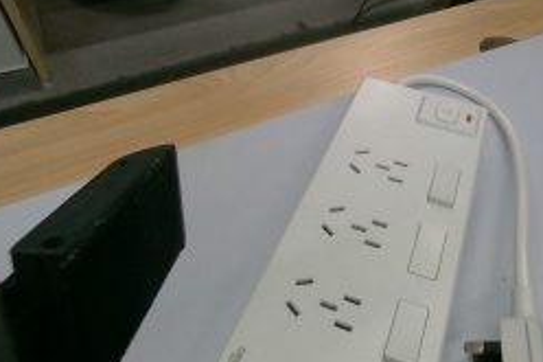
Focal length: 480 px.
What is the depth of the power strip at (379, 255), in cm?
22.9
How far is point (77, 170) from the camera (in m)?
0.32
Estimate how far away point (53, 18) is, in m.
1.59
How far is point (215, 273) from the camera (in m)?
0.25
